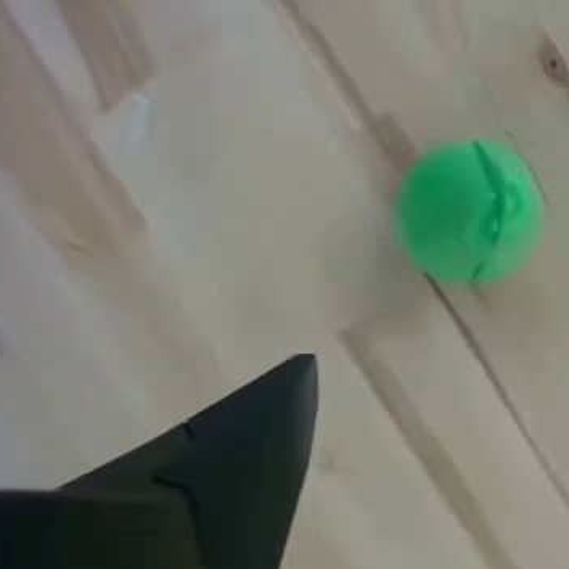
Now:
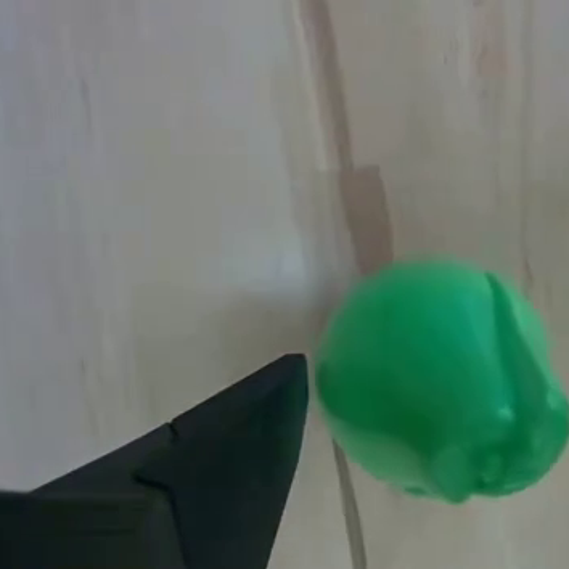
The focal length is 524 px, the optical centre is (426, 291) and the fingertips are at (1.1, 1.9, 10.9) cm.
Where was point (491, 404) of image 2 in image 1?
[485, 195]
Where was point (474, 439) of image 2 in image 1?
[480, 217]
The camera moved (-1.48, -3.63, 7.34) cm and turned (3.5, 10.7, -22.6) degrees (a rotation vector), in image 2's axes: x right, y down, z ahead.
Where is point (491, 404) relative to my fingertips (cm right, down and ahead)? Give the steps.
In image 1: (485, 195)
Lens distortion: small
Corrected for the turn = (485, 195) rotated by (-3.5, -10.7, 22.6) degrees = (415, 238)
Parallax in y = 238 - 404 = -166 px
Pixels from centre = 238 - 291 = -53 px
Depth = (focal length * move down - pixels from centre * move ahead) / parallax = (524 * (-3.63) - (-53) * 7.34) / (-166) = (-1902.12 - (-389.02)) / (-166) = -1513.1 / (-166) = 9.1 cm
Right of the camera = (x - centre x) * depth / focal length = (491 - 426) * 9.1 / 524 = 1.1 cm
Down from the camera = (y - centre y) * depth / focal length = (404 - 291) * 9.1 / 524 = 2.0 cm
From the fingertips = (right, down, depth) - fingertips = (1.1, 2.0, 9.1) - (1.1, 1.9, 10.9) = (0.0, 0.1, -1.8) cm
Between the fingers? yes
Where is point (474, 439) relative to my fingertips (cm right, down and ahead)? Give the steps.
In image 1: (480, 217)
Lens distortion: small
Corrected for the turn = (480, 217) rotated by (-3.5, -10.7, 22.6) degrees = (402, 256)
Parallax in y = 256 - 439 = -183 px
Pixels from centre = 256 - 291 = -35 px
Depth = (focal length * move down - pixels from centre * move ahead) / parallax = (524 * (-3.63) - (-35) * 7.34) / (-183) = (-1902.12 - (-256.9)) / (-183) = -1645.22 / (-183) = 9.0 cm
Right of the camera = (x - centre x) * depth / focal length = (474 - 426) * 9.0 / 524 = 0.8 cm
Down from the camera = (y - centre y) * depth / focal length = (439 - 291) * 9.0 / 524 = 2.5 cm
From the fingertips = (right, down, depth) - fingertips = (0.8, 2.5, 9.0) - (1.1, 1.9, 10.9) = (-0.3, 0.6, -1.9) cm
Between the fingers? yes
